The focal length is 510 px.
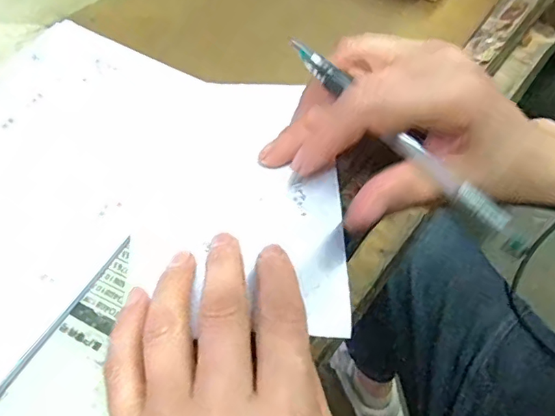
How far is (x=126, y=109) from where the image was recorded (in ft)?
0.91

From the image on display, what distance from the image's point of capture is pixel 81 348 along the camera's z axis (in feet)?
0.71

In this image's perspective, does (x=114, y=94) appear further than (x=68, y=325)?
Yes

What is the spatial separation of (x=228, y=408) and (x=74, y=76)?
21.0cm

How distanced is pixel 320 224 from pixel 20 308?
13.6cm

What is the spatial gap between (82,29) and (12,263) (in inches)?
6.11

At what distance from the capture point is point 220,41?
30.9cm

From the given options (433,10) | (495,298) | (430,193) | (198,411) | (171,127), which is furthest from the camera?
(495,298)

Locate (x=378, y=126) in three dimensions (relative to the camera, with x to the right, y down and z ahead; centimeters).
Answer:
(4.1, -3.3, 20.7)

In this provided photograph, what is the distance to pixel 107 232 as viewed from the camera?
0.24 metres

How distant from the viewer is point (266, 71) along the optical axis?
0.29m

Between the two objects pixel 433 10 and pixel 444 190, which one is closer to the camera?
pixel 444 190

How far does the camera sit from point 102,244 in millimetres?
235

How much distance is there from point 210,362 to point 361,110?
11.3 cm

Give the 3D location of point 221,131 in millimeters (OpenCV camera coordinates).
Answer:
(-30, -41, 267)

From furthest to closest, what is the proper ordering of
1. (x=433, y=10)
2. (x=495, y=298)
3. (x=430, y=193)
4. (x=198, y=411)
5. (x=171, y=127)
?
(x=495, y=298)
(x=433, y=10)
(x=171, y=127)
(x=430, y=193)
(x=198, y=411)

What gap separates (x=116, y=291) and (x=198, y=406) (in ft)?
0.26

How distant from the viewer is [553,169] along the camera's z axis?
0.823 ft

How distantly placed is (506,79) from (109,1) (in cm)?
45.3

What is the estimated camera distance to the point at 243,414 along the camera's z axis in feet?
0.53

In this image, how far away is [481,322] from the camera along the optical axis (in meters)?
0.51

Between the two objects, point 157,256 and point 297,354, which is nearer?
point 297,354

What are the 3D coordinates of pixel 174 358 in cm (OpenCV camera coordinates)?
(-3.6, 5.3, 17.9)
